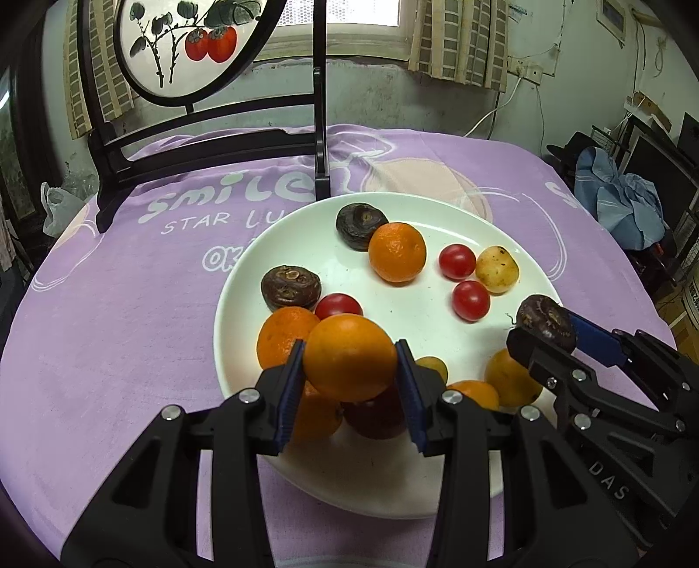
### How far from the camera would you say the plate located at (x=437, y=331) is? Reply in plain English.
Along the camera's viewing axis, the plate located at (x=437, y=331) is 7.2 in out.

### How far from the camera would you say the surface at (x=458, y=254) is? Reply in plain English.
Along the camera's viewing axis, the surface at (x=458, y=254) is 7.9 in out.

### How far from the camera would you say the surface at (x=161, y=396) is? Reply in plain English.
Along the camera's viewing axis, the surface at (x=161, y=396) is 5.5 in out.

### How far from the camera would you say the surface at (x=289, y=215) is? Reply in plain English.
Along the camera's viewing axis, the surface at (x=289, y=215) is 8.6 in out.

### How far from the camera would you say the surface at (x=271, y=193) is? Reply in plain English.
Along the camera's viewing axis, the surface at (x=271, y=193) is 11.3 in out.

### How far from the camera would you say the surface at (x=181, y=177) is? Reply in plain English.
Along the camera's viewing axis, the surface at (x=181, y=177) is 12.8 in out.

